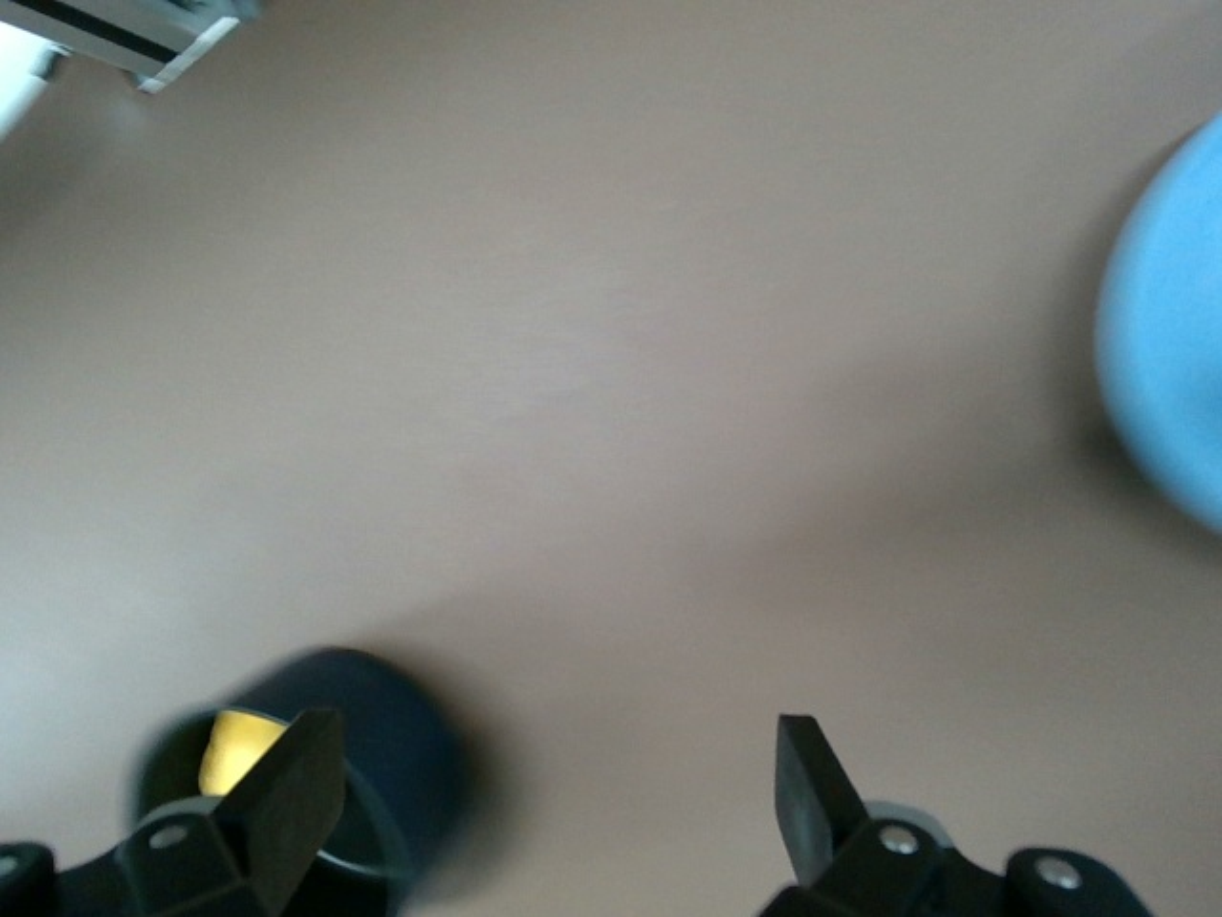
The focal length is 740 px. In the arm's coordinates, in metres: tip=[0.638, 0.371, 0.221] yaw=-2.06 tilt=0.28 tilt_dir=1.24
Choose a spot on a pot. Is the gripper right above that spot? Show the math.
Pot: at (363, 736)
Where the gripper would land: (708, 511)
Offset right in the image ≈ -0.170 m
Offset up in the image ≈ -0.115 m
Image right, in the arm's axes = (cos(yaw), sin(yaw)) = (cos(-2.06), sin(-2.06)) = (-0.470, -0.883)
Image up, in the arm's axes = (-sin(yaw), cos(yaw)) = (0.883, -0.470)
Move = offset right · image right + offset up · image up = -0.170 · (-0.470, -0.883) + (-0.115) · (0.883, -0.470) = (-0.022, 0.204) m
New position = tip + move = (0.638, 0.371) + (-0.022, 0.204) = (0.616, 0.575) m
Length of the move = √((-0.022)² + 0.204²) = 0.205 m
Lined up (within 0.02 m)? 0.205 ≥ 0.02, so no
